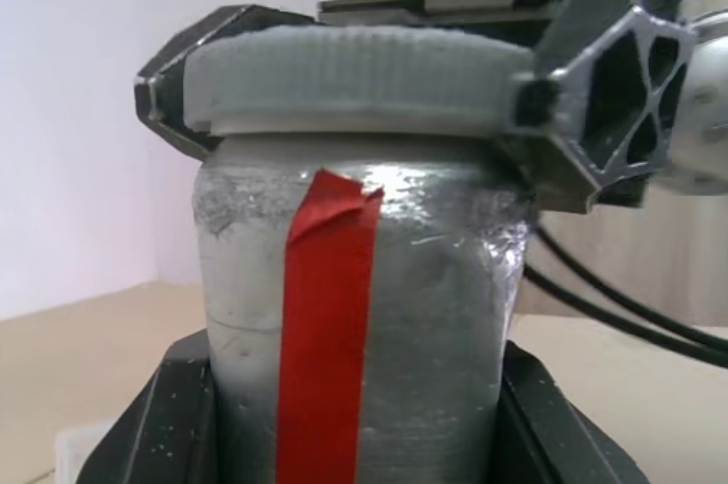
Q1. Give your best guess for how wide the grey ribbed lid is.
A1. 1.0 centimeters

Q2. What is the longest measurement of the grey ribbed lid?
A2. 3.6 centimeters

